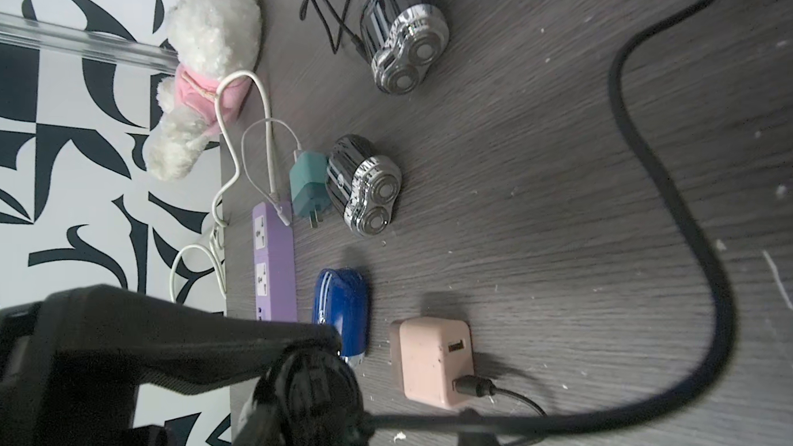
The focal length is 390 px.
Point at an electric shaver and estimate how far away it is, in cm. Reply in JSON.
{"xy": [363, 174], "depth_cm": 25.5}
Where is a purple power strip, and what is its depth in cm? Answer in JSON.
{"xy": [275, 265], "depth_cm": 42.4}
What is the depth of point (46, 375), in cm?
10.4
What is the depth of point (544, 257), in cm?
18.2
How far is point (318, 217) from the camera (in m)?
0.370
